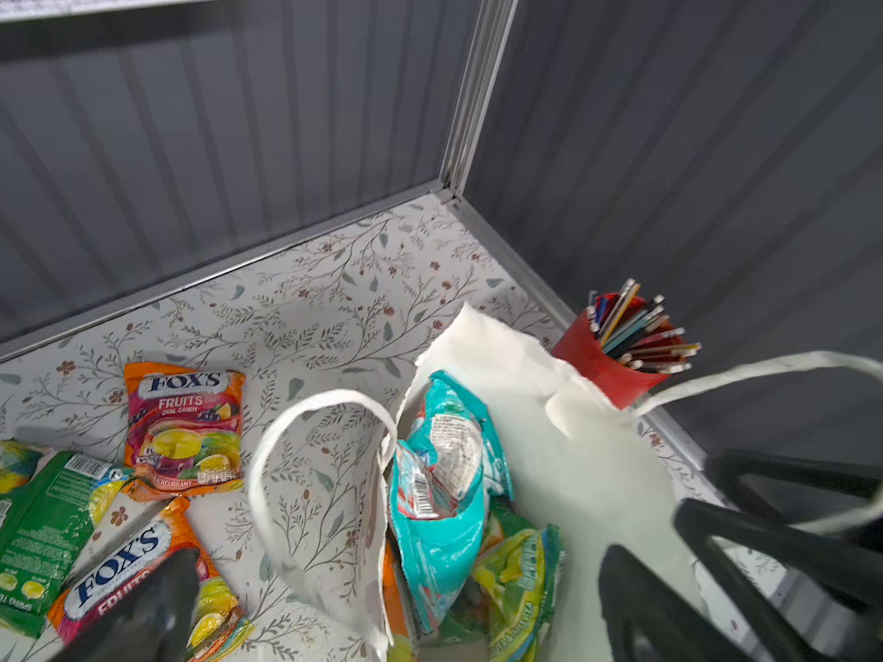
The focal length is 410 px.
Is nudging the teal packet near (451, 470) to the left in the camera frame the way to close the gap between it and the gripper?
yes
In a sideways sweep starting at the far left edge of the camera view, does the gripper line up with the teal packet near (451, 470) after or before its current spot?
after
